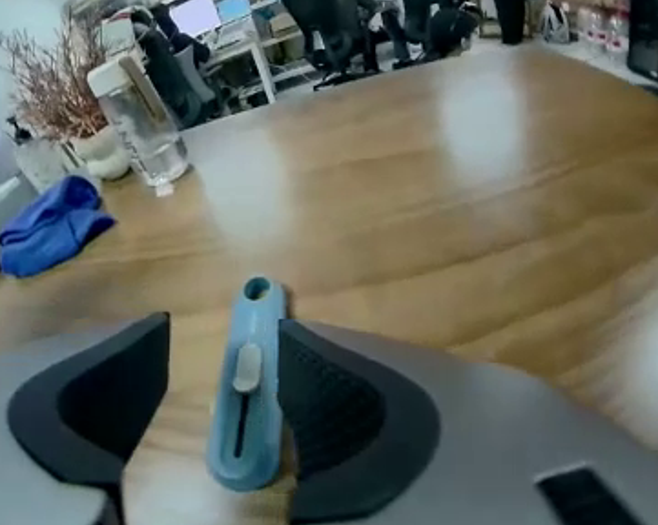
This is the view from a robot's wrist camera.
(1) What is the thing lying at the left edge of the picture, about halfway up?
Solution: A crumpled blue cloth.
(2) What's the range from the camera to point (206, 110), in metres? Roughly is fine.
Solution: 1.43 metres
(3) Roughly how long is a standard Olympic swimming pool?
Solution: An Olympic swimming pool is 50 metres long.
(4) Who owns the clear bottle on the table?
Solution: Can't tell from the photo.
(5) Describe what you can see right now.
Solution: My two dark gripper fingers are on either side of a light blue utility knife on a wooden table, with a blue cloth, a clear bottle and a vase of dried branches to the left and an office area with chairs and screens behind.
